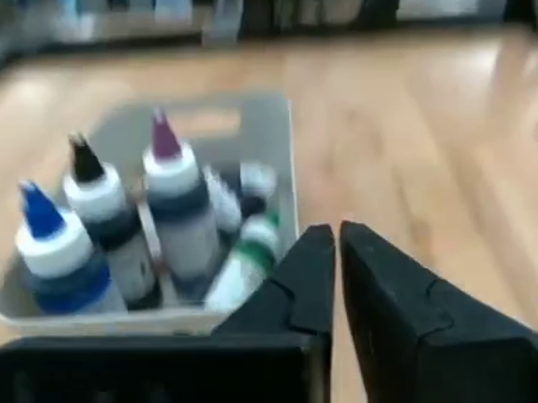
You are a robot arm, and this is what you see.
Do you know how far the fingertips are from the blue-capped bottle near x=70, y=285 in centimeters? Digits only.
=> 14.2
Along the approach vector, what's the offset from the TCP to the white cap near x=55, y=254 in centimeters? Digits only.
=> 6.8
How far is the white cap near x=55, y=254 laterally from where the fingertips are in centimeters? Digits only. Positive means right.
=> -10.8
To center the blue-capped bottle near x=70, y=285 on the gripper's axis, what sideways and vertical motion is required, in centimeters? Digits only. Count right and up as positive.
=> -10.5, -6.5
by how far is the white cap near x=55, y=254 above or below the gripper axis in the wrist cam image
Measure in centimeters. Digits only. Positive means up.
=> -4.9
